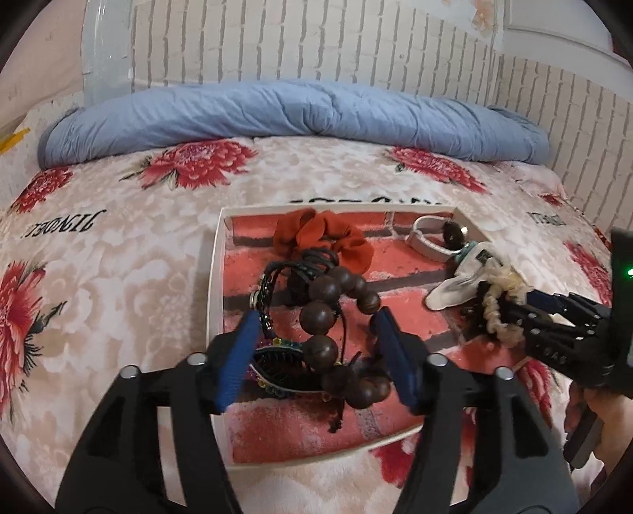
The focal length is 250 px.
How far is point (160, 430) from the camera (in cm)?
10.5
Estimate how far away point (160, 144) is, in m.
0.493
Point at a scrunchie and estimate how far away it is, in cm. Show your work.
Location: (300, 231)
Endpoints: (276, 227), (373, 249)
Apparent span = sqrt((373 - 276)^2 + (249 - 227)^2) = 99 px
Physical span ≈ 9.1 cm
Distance from the camera = focal length * physical span / apparent span = 250 * 9.1 / 99 = 23.0 cm
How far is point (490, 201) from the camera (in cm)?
44.2
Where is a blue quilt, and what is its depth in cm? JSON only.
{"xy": [161, 116], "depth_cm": 46.2}
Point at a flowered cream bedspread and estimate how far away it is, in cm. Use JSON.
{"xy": [106, 243], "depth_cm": 22.9}
